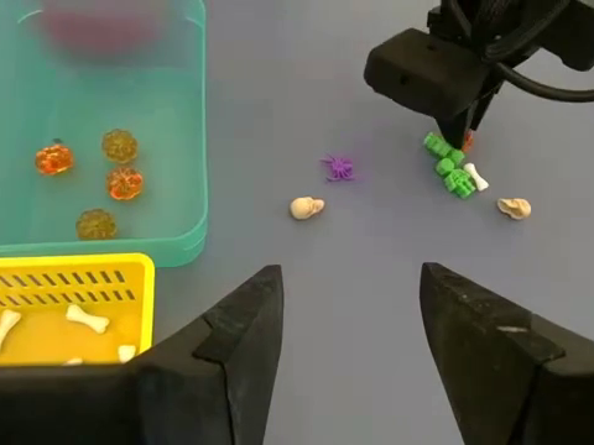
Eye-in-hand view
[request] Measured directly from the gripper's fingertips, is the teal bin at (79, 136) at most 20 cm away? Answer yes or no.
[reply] no
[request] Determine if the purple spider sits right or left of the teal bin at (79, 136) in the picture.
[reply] right
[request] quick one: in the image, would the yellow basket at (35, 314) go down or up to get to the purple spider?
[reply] up
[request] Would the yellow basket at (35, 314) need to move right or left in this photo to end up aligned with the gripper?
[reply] right
